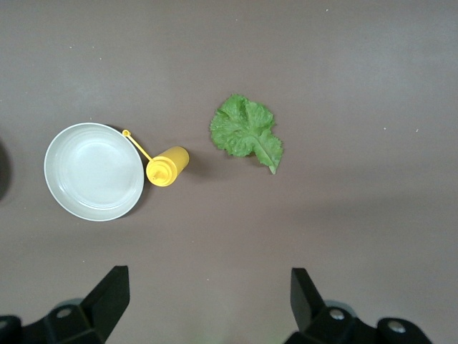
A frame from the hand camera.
* **the leaf fingertip range:** 15.8 inches
